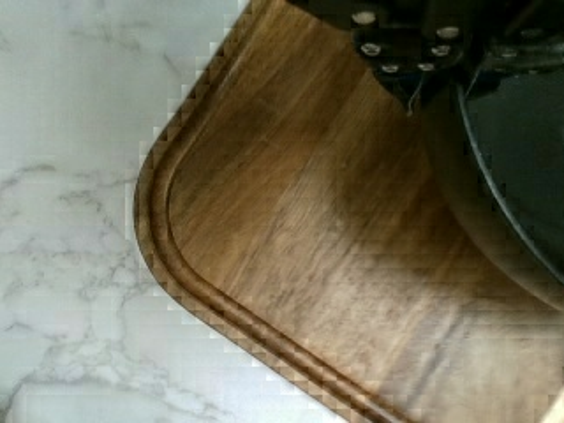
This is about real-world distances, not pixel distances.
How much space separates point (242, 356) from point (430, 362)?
90 mm

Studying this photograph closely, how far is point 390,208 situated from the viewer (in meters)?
0.26

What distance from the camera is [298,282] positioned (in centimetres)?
25.6

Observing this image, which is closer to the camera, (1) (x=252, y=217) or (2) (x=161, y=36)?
(1) (x=252, y=217)

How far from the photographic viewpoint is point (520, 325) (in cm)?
25.1

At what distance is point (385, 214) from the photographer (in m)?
0.26

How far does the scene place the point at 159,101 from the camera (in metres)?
0.28

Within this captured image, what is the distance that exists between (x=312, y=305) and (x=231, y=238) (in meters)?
0.05

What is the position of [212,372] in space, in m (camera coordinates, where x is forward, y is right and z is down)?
(0.268, -0.033, 0.078)

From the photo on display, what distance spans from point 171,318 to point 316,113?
122 millimetres

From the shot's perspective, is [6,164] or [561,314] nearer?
[561,314]

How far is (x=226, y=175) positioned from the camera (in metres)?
0.26

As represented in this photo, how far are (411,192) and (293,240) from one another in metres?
0.06

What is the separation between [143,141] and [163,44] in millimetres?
51

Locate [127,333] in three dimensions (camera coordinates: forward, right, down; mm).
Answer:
(272, -74, 59)

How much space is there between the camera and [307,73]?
264 mm

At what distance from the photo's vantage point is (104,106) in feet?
0.92

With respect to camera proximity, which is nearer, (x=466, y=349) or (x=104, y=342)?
(x=466, y=349)

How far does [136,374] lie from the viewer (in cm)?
27.0

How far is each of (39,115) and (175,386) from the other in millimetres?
150

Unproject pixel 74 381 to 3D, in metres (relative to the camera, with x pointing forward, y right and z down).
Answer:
(0.271, -0.099, 0.081)
